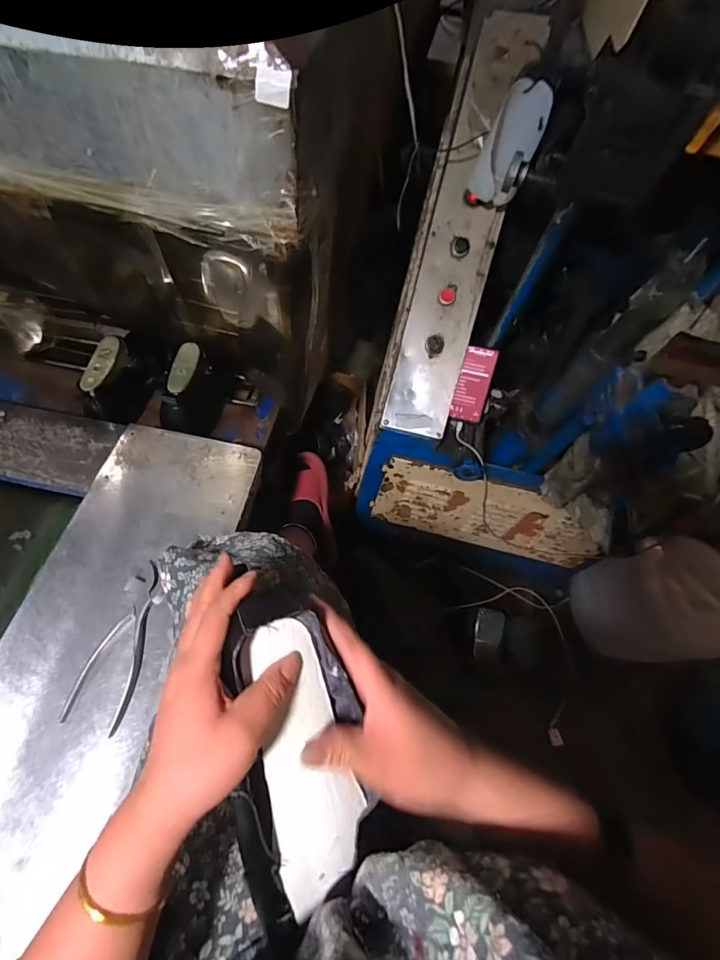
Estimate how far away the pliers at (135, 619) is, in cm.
51.6
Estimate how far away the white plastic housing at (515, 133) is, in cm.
69.9
